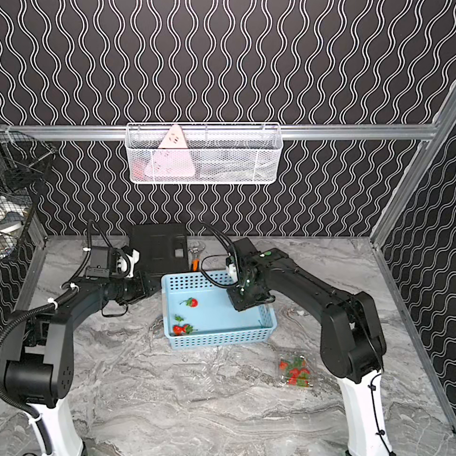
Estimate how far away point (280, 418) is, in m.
0.85
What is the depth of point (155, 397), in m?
0.88
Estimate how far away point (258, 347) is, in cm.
96.7
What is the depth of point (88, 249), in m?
0.79
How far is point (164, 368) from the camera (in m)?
0.93
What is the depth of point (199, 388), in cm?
89.7
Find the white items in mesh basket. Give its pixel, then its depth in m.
(4, 220), 0.873 m
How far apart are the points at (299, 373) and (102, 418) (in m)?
0.50
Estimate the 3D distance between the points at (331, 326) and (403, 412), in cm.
48.9
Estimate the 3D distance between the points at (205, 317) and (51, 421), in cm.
53.3
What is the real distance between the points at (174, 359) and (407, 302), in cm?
75.1
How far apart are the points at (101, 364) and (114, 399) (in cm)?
10.5
